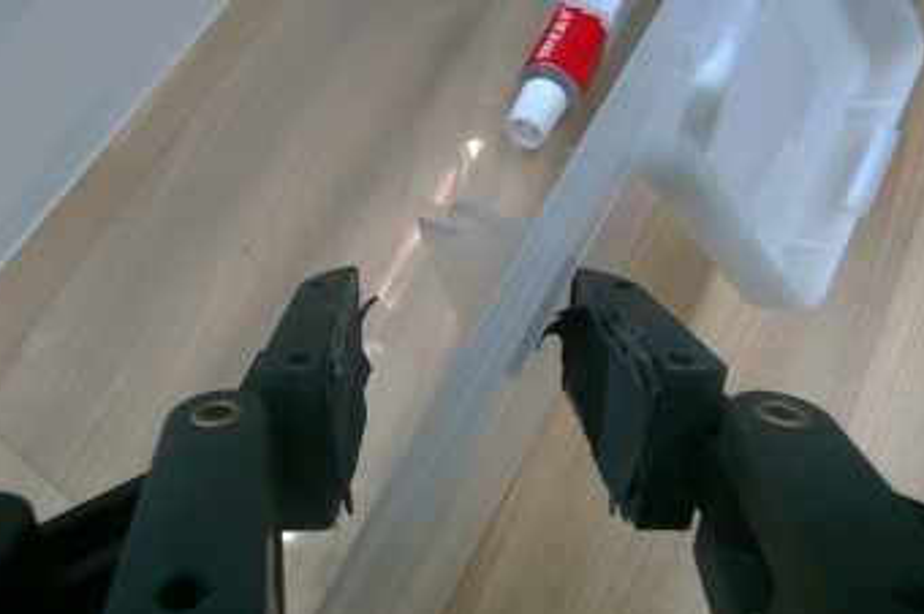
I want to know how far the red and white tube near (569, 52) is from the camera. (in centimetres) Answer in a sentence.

From where the picture was taken, the red and white tube near (569, 52) is about 18.1 cm away.

